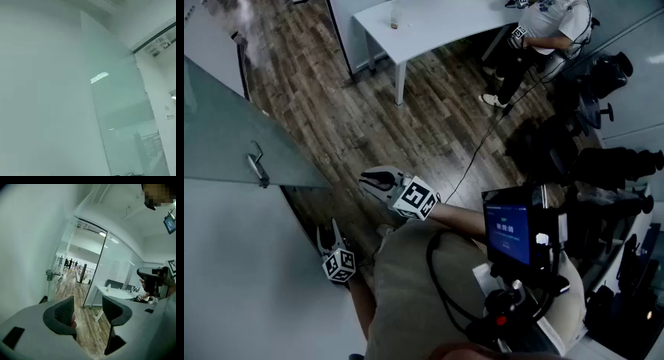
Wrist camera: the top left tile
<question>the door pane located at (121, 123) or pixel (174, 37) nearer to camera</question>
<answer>The door pane located at (121, 123) is in front.</answer>
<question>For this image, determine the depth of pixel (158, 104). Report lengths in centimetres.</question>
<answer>It's about 178.7 centimetres away.</answer>
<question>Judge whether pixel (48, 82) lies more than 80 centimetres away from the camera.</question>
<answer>No</answer>
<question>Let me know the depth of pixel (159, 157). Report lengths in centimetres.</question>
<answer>Roughly 81.1 centimetres.</answer>
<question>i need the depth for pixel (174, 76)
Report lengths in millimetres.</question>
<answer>About 2388 millimetres from the camera.</answer>
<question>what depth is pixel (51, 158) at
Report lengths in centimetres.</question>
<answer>Pixel (51, 158) sits about 36.8 centimetres away.</answer>
